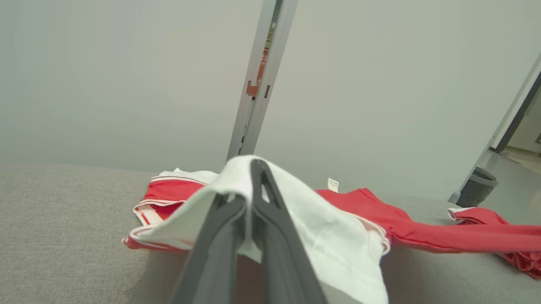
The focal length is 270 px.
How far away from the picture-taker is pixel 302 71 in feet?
2.422

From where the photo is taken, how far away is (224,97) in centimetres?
69.0

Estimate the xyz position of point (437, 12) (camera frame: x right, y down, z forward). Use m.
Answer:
(0.470, -0.394, 0.795)

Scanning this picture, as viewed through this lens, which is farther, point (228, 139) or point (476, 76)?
point (476, 76)

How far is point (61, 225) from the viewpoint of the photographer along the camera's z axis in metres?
0.271

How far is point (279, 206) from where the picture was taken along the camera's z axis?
0.273 ft

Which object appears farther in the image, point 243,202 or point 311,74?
point 311,74

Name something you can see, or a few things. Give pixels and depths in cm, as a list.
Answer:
- white sleeve [317,234]: 12.1 cm

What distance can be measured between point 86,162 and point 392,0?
901 millimetres

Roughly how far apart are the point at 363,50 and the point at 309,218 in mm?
760

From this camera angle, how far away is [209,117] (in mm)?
700

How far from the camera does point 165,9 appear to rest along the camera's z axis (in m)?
0.557

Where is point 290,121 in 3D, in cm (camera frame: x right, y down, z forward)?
(5.6, -8.8, 78.9)

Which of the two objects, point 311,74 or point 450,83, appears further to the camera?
point 450,83

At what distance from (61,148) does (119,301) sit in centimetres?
55.6

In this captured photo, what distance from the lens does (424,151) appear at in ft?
3.360

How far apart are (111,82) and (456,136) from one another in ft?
3.774

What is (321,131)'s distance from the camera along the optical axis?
0.839 meters
